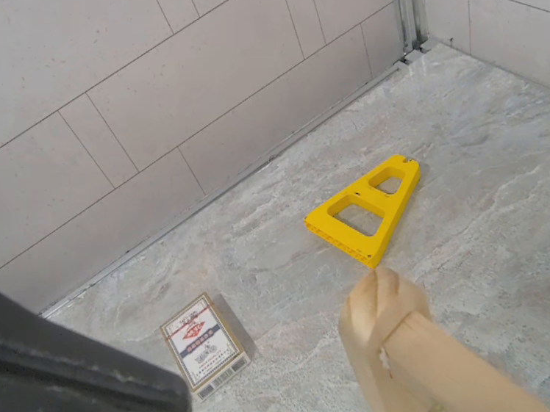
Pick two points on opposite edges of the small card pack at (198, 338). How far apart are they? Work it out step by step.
Actual span ≈ 8.6 cm
Endpoints: (179, 313), (230, 378)
Span in the image = √((230 − 179)² + (378 − 313)²) = 83 px
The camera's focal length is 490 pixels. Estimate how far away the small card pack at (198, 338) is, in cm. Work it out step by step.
Depth = focal length × actual span ÷ span in the image = 490 × 8.6 ÷ 83 = 50.8 cm
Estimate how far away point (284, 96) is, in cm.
70.6
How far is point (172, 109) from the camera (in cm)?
64.1
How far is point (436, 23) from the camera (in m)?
0.708
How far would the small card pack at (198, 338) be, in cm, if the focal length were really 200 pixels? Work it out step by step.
Depth = focal length × actual span ÷ span in the image = 200 × 8.6 ÷ 83 = 20.7 cm
